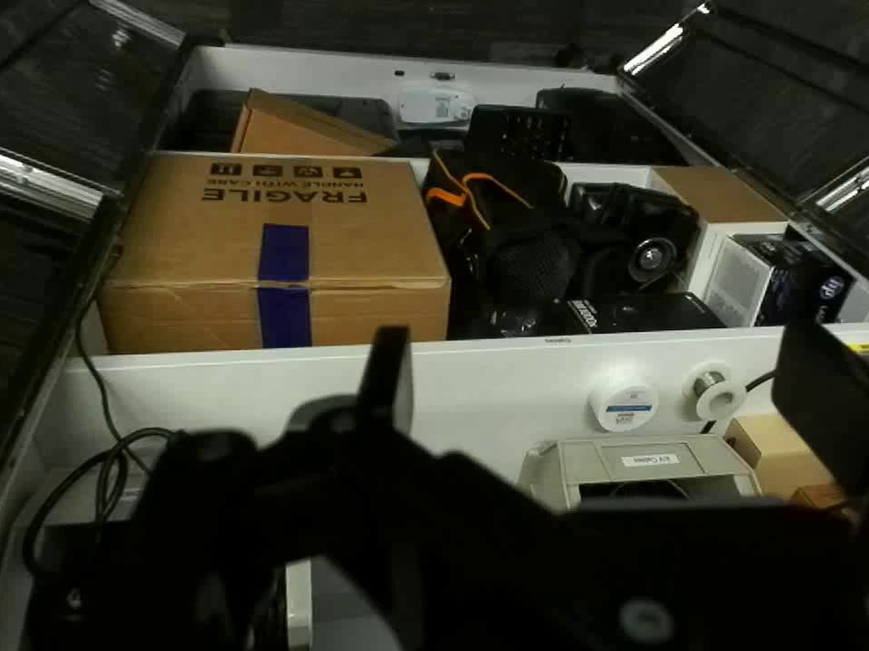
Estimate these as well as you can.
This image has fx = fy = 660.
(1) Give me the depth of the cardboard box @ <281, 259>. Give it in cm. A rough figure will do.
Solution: 67 cm
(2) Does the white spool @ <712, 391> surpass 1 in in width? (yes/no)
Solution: yes
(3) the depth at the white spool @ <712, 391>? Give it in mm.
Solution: 690 mm
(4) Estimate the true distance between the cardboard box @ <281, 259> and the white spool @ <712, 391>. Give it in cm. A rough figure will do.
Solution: 46 cm
